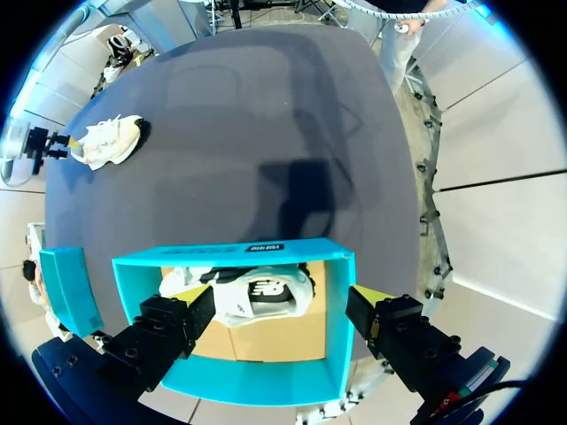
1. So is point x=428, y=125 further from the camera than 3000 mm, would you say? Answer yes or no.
no
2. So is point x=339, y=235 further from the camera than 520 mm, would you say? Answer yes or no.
no
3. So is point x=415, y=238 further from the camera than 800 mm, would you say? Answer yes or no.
no
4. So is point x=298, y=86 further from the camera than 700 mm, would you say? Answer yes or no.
no
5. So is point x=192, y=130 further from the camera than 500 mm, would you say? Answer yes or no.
no
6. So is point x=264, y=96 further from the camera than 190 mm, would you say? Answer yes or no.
yes
